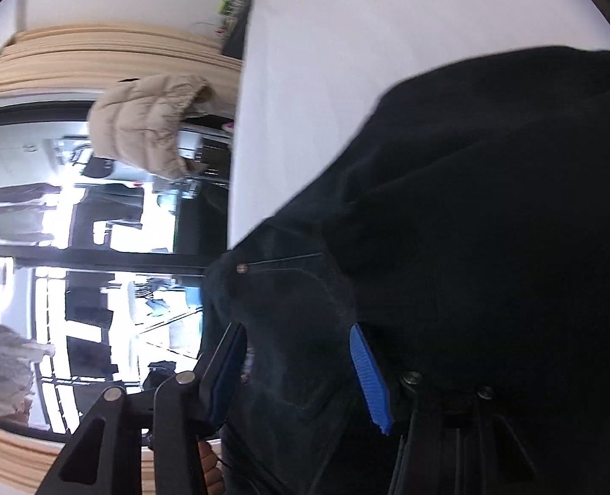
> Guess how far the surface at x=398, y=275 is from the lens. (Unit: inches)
Roughly 4.8 in.
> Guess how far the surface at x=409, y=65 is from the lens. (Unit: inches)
Roughly 5.2 in.
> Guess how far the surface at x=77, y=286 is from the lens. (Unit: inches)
Roughly 64.9 in.
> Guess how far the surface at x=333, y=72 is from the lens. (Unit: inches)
Roughly 8.2 in.
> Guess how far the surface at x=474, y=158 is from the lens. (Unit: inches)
Roughly 3.6 in.
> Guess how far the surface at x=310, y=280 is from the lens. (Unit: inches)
Roughly 7.1 in.
